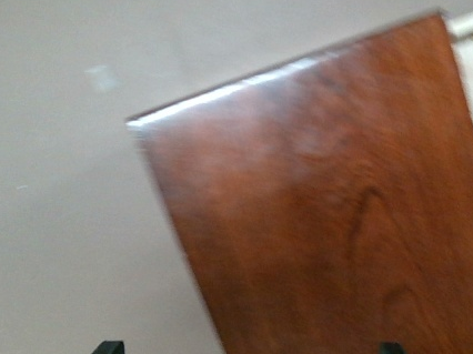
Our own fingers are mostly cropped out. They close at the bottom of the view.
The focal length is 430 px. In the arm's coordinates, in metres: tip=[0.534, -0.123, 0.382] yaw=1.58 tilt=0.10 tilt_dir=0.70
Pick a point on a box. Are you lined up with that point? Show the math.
Box: pixel (348, 241)
Going straight down, the gripper lands at: (250, 230)
Error right in the image ≈ 0.078 m
Error up in the image ≈ -0.012 m
Image right, in the arm's axes = (cos(yaw), sin(yaw)) = (cos(1.58), sin(1.58)) = (-0.009, 1.000)
Image up, in the arm's axes = (-sin(yaw), cos(yaw)) = (-1.000, -0.009)
Move = error right · image right + error up · image up = 0.078 · (-0.009, 1.000) + (-0.012) · (-1.000, -0.009) = (0.011, 0.078) m
New position = tip + move = (0.534, -0.123) + (0.011, 0.078) = (0.545, -0.045) m
Distance to move = √(0.011² + 0.078²) = 0.079 m
Lined up (within 0.02 m)? 0.079 ≥ 0.02, so no
